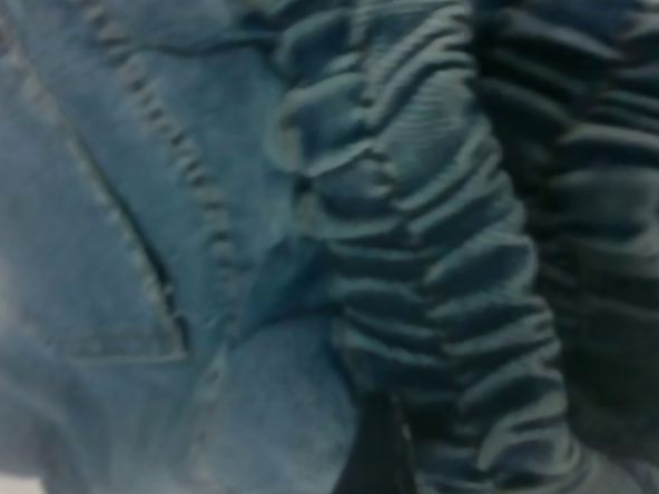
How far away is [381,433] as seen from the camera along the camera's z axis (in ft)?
0.347

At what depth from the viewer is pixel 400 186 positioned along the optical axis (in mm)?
104

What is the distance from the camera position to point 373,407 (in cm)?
11.6

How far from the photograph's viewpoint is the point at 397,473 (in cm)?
9.5

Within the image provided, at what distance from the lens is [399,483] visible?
0.304ft

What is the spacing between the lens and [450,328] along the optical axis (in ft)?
0.352

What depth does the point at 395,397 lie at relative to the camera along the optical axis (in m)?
0.121

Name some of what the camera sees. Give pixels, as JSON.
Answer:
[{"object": "waistband", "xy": [433, 237]}]
